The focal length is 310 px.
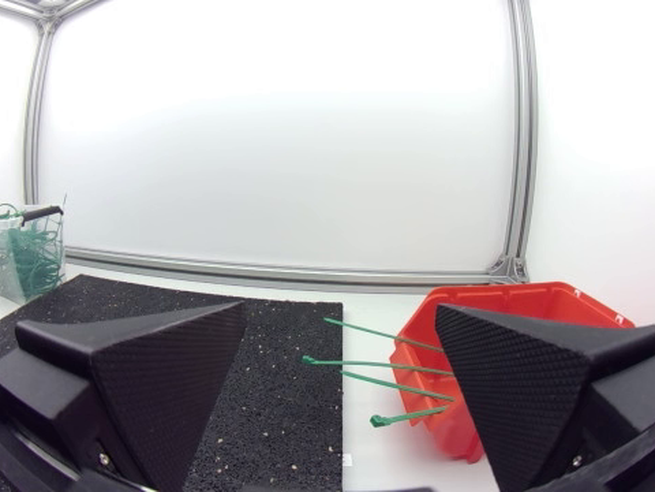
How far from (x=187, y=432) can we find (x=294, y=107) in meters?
0.597

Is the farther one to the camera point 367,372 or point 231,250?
point 231,250

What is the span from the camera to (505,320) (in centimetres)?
7.4

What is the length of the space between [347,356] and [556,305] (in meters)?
0.281

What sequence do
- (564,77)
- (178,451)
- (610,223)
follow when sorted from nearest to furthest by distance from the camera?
1. (178,451)
2. (610,223)
3. (564,77)

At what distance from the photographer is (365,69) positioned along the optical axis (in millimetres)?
542

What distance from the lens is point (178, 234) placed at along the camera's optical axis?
65.3cm

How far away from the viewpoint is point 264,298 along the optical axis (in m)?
0.572

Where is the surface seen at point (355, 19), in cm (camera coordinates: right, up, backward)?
(5.1, 46.2, -51.2)

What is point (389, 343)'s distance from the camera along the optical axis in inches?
16.85

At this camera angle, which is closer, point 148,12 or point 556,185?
point 556,185

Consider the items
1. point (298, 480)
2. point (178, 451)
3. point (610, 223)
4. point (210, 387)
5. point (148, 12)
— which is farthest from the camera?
point (148, 12)

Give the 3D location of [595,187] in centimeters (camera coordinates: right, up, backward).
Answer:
(42.3, 8.6, -34.8)

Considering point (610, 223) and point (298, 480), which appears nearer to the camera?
point (298, 480)

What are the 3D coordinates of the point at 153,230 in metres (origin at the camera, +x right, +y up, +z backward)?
(-0.413, 0.032, -0.653)

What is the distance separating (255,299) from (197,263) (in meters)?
0.198

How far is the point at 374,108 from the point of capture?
0.565 meters

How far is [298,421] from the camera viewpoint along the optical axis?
266 mm

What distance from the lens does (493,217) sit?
0.606 m

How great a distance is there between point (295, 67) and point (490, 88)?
1.359ft

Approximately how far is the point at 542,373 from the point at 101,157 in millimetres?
873

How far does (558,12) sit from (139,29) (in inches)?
36.75

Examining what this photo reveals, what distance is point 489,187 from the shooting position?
59.0 cm
